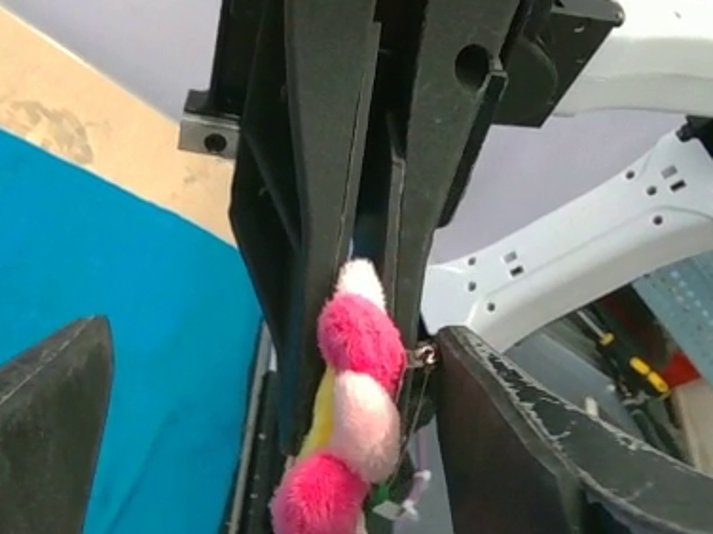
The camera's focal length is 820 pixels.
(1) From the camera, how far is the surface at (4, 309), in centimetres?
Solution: ~50.3 cm
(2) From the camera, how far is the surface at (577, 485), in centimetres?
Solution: ~8.0 cm
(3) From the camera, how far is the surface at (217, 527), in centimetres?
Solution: ~52.6 cm
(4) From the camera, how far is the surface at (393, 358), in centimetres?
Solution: ~14.2 cm
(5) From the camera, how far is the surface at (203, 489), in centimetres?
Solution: ~53.3 cm
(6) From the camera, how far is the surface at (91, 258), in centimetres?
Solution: ~57.4 cm
